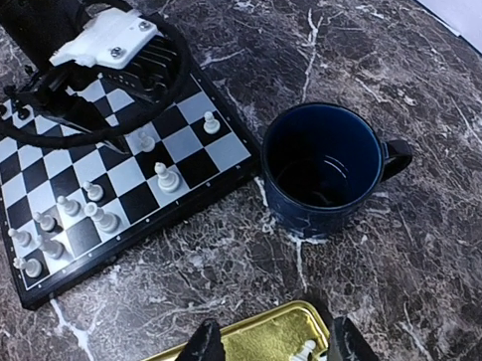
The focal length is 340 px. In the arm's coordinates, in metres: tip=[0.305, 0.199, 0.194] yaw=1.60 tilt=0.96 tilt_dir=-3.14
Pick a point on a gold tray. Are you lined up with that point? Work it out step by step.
Gold tray: at (258, 343)
Where the gripper would land if lowered vertically: (269, 335)
Gap right in the picture: about -0.008 m
Gap up in the picture: about -0.008 m
Picture right, in the arm's axes = (cos(yaw), sin(yaw)) = (cos(1.60), sin(1.60)) = (-0.029, 1.000)
Picture up, in the arm's axes = (-sin(yaw), cos(yaw)) = (-1.000, -0.029)
Move = gap right * picture right + gap up * picture up = -0.008 * (-0.029, 1.000) + (-0.008) * (-1.000, -0.029) = (0.008, -0.008) m
Target = tip + move = (0.305, 0.199) + (0.008, -0.008) = (0.313, 0.191) m
Length of the move = sqrt(0.008^2 + (-0.008)^2) = 0.011 m
Lined up (within 0.02 m)? 0.011 < 0.02, so yes
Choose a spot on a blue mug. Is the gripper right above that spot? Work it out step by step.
Blue mug: at (325, 159)
Where the gripper would land if lowered vertically: (269, 335)
Gap right in the picture: about 0.051 m
Gap up in the picture: about 0.151 m
Picture right, in the arm's axes = (cos(yaw), sin(yaw)) = (cos(1.60), sin(1.60)) = (-0.029, 1.000)
Picture up, in the arm's axes = (-sin(yaw), cos(yaw)) = (-1.000, -0.029)
Move = gap right * picture right + gap up * picture up = 0.051 * (-0.029, 1.000) + 0.151 * (-1.000, -0.029) = (-0.152, 0.047) m
Target = tip + move = (0.305, 0.199) + (-0.152, 0.047) = (0.153, 0.246) m
Length of the move = sqrt((-0.152)^2 + 0.047^2) = 0.159 m
Lined up (within 0.02 m)? 0.159 >= 0.02, so no
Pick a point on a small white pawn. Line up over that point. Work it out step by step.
Small white pawn: at (106, 220)
Where the gripper would land if lowered vertically: (269, 335)
Gap right in the picture: about -0.143 m
Gap up in the picture: about 0.087 m
Picture right, in the arm's axes = (cos(yaw), sin(yaw)) = (cos(1.60), sin(1.60)) = (-0.029, 1.000)
Picture up, in the arm's axes = (-sin(yaw), cos(yaw)) = (-1.000, -0.029)
Move = gap right * picture right + gap up * picture up = -0.143 * (-0.029, 1.000) + 0.087 * (-1.000, -0.029) = (-0.083, -0.146) m
Target = tip + move = (0.305, 0.199) + (-0.083, -0.146) = (0.222, 0.053) m
Length of the move = sqrt((-0.083)^2 + (-0.146)^2) = 0.168 m
Lined up before moving (within 0.02 m)? 0.168 >= 0.02, so no
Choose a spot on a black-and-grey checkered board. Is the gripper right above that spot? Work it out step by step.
Black-and-grey checkered board: at (212, 164)
Where the gripper would land if lowered vertically: (269, 335)
Gap right in the picture: about -0.053 m
Gap up in the picture: about 0.149 m
Picture right, in the arm's axes = (cos(yaw), sin(yaw)) = (cos(1.60), sin(1.60)) = (-0.029, 1.000)
Picture up, in the arm's axes = (-sin(yaw), cos(yaw)) = (-1.000, -0.029)
Move = gap right * picture right + gap up * picture up = -0.053 * (-0.029, 1.000) + 0.149 * (-1.000, -0.029) = (-0.147, -0.057) m
Target = tip + move = (0.305, 0.199) + (-0.147, -0.057) = (0.158, 0.142) m
Length of the move = sqrt((-0.147)^2 + (-0.057)^2) = 0.158 m
Lined up (within 0.02 m)? 0.158 >= 0.02, so no
